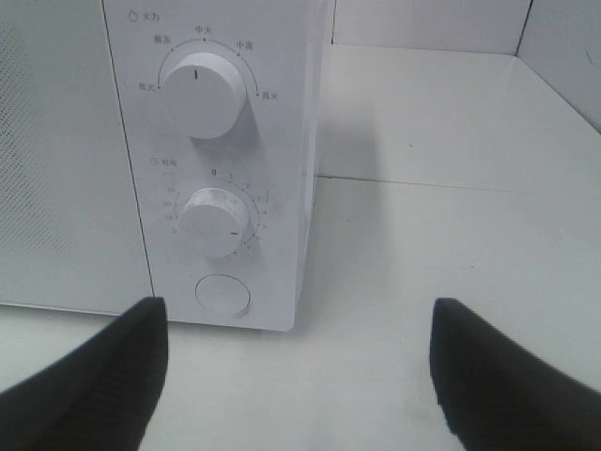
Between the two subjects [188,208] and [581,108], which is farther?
[581,108]

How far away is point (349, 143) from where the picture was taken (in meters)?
0.61

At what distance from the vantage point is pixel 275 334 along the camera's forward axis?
0.34m

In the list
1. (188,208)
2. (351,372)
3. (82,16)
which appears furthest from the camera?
(351,372)

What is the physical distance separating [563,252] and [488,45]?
2.218 ft

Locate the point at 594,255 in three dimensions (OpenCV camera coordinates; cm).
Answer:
(27.2, 4.4, 43.7)

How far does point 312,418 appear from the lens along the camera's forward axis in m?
0.28

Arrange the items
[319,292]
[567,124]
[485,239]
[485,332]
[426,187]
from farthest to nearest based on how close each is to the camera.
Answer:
[567,124] → [426,187] → [485,239] → [319,292] → [485,332]

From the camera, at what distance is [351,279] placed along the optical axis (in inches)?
15.36

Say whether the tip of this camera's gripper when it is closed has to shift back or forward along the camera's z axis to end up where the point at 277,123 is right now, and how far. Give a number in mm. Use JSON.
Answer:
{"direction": "forward", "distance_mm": 115}

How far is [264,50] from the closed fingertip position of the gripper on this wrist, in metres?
0.14

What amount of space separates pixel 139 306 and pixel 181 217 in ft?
0.49

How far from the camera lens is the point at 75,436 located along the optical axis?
70 mm

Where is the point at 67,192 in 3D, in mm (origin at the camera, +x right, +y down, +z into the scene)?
(-134, -9, 272)

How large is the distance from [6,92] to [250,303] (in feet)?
0.59

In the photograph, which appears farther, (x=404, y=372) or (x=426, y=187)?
(x=426, y=187)

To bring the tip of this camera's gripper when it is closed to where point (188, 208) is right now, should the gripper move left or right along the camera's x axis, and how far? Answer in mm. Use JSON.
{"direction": "left", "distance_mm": 60}

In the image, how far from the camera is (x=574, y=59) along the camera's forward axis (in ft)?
2.50

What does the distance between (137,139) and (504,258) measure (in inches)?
13.10

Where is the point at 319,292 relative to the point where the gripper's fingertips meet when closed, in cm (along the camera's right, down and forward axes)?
(1.5, 3.6, 25.4)

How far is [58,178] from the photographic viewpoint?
268 mm

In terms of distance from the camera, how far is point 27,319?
0.34 metres

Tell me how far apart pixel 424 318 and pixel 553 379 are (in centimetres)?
28.4

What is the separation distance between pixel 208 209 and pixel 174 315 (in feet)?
0.35

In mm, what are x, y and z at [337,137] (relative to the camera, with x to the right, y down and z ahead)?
(49, -94, 624)

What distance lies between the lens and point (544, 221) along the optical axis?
480mm

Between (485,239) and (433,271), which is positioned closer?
(433,271)
